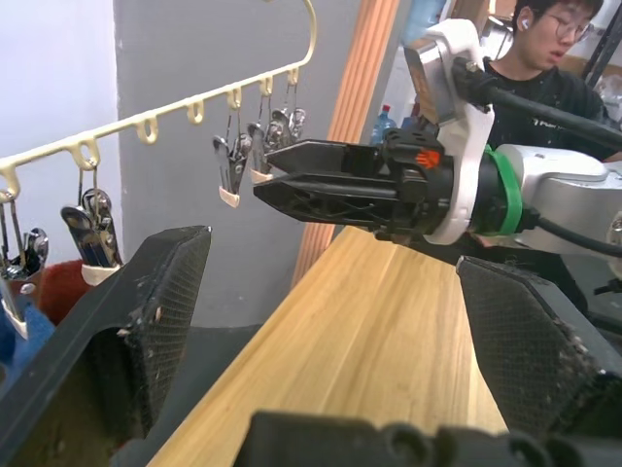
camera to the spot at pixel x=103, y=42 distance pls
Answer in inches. 31.4 inches
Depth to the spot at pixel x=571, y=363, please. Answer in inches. 2.5 inches
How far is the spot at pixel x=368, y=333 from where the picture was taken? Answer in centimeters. 46.6 centimeters
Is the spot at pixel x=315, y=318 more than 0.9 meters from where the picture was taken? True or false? false
